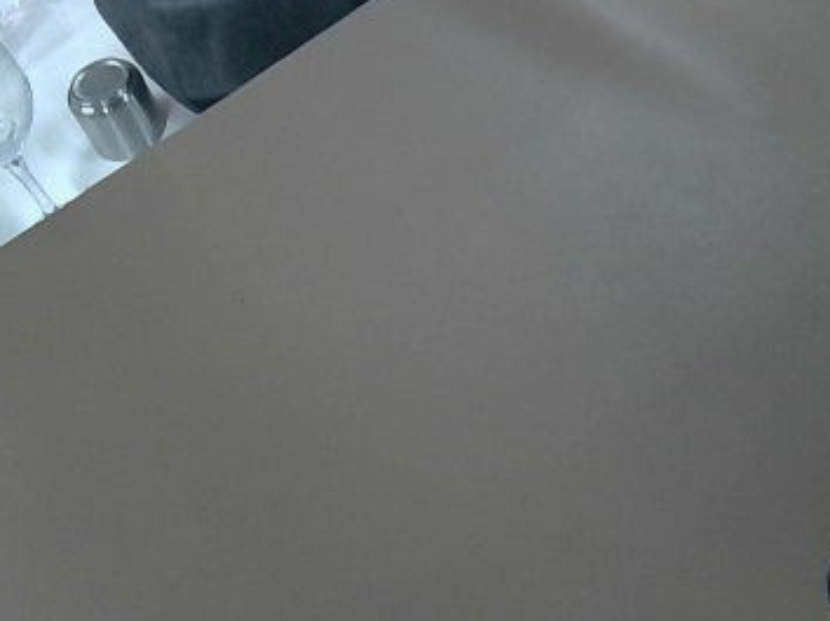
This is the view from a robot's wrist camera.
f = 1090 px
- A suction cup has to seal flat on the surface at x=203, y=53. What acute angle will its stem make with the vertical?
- about 70 degrees
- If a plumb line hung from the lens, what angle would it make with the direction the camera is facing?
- about 36 degrees
